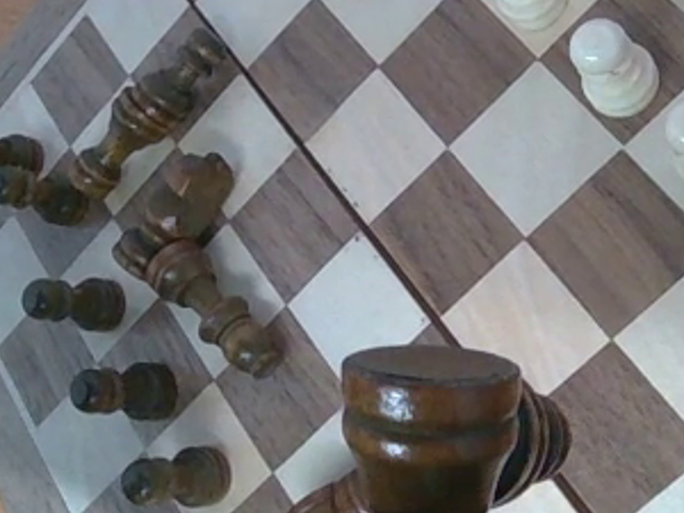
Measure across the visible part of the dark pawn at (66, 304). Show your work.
True size ≈ 2.8 cm
Opposite edges: (23, 304), (124, 304)
Size in the image = 124 − 23 = 101 px
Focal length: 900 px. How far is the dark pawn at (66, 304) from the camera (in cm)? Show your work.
Distance from the camera = focal length × true size / size in the image = 900 × 2.8 / 101 = 25.0 cm
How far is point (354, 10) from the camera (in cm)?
23.5
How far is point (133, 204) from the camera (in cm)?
25.9
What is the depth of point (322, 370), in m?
0.224
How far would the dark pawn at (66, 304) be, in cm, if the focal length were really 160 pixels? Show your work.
Distance from the camera = focal length × true size / size in the image = 160 × 2.8 / 101 = 4.4 cm
